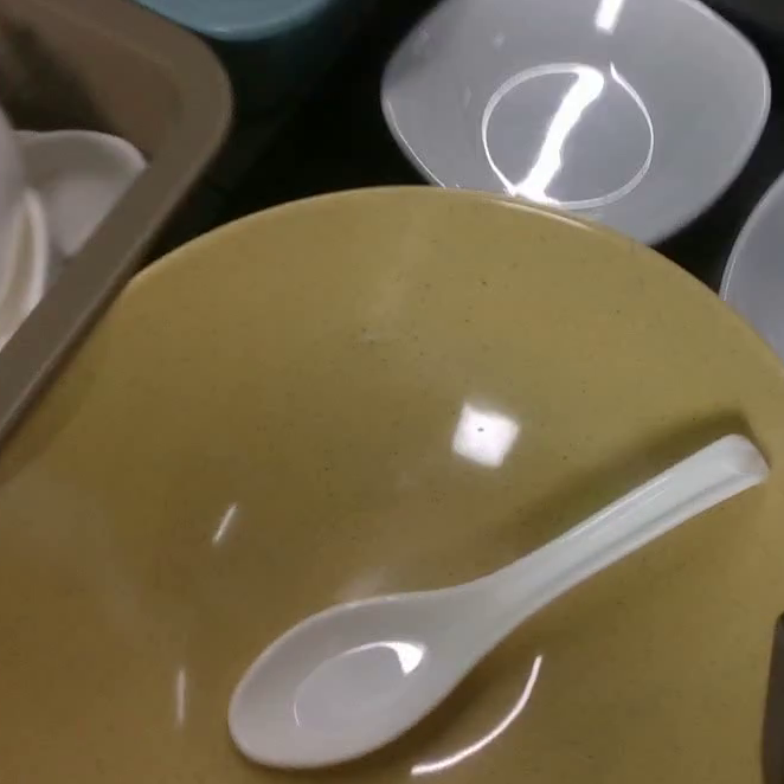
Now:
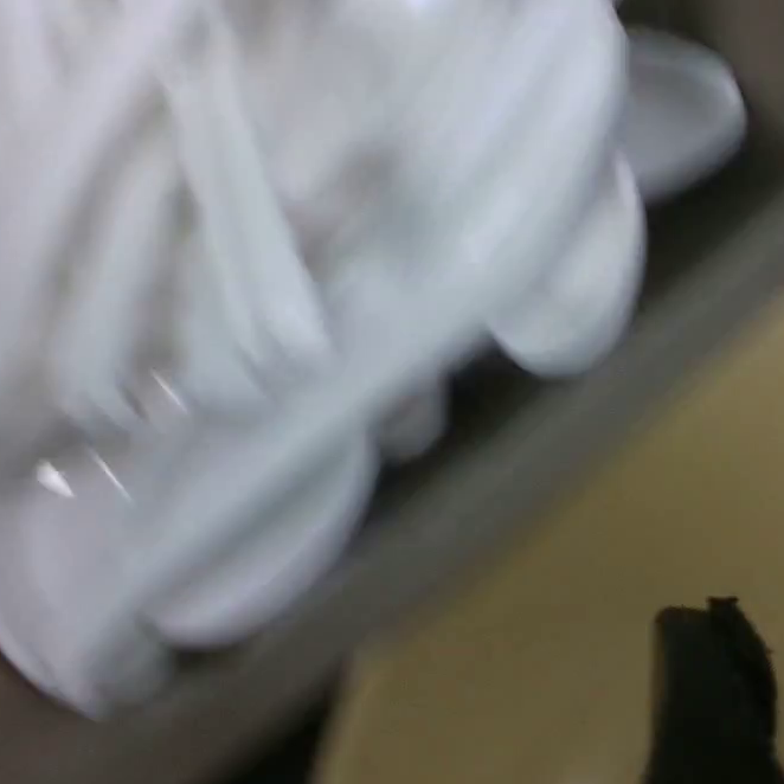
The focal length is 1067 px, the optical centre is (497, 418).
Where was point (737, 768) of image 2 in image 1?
on the gripper
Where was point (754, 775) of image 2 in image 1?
on the gripper
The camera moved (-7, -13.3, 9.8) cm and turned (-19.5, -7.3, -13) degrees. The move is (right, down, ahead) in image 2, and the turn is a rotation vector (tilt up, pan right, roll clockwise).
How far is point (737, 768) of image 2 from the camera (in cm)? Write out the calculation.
Match in image 1: it moves with the camera, so can't triangulate
Estimated depth ≈ 8.4 cm
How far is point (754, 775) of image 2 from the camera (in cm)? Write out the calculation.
Match in image 1: it moves with the camera, so can't triangulate
Estimated depth ≈ 8.3 cm
